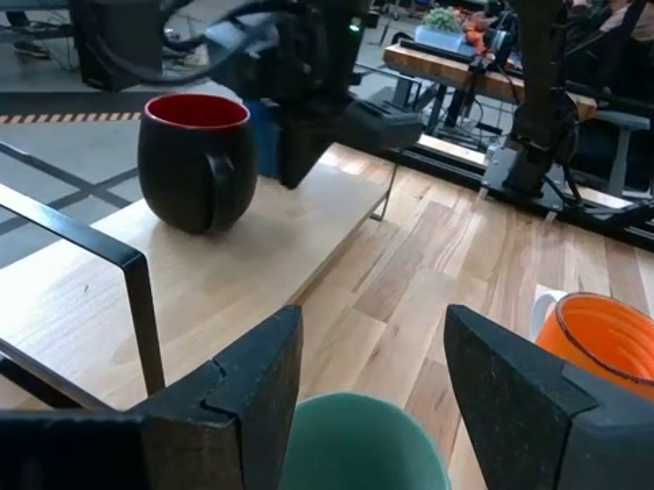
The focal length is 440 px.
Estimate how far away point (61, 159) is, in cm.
230.0
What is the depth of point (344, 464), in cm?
24.6
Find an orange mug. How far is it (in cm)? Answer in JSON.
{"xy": [596, 331], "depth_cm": 34.0}
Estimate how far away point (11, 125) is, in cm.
250.7
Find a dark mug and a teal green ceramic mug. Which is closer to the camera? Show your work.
Dark mug: pixel (195, 144), depth ≈ 34.8 cm
Teal green ceramic mug: pixel (361, 448), depth ≈ 23.8 cm
Compare the depths: 23.8 < 34.8
Answer: teal green ceramic mug
